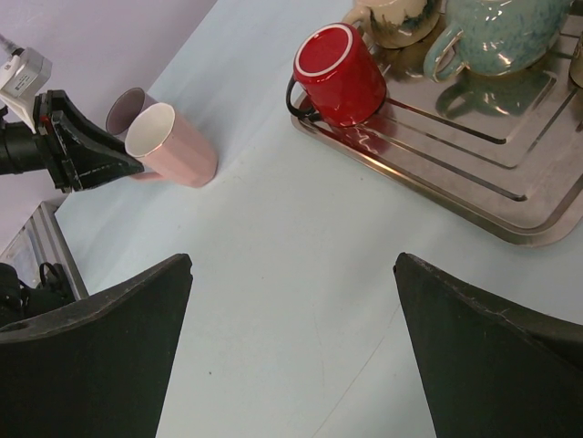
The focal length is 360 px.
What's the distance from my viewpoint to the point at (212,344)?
431 millimeters.

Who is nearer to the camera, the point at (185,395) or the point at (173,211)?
The point at (185,395).

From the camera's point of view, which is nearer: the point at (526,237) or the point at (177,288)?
The point at (177,288).

